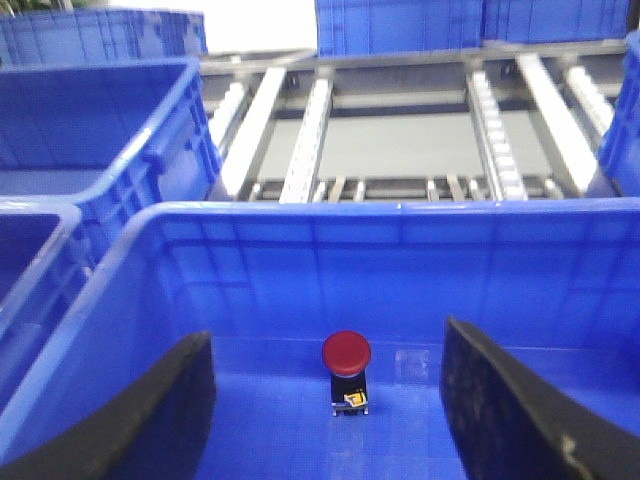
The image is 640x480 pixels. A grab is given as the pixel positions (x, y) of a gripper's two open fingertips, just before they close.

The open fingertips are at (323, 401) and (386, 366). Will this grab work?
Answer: Yes

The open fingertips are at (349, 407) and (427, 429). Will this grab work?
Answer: No

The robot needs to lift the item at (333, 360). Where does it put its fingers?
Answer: [[310, 373], [385, 369]]

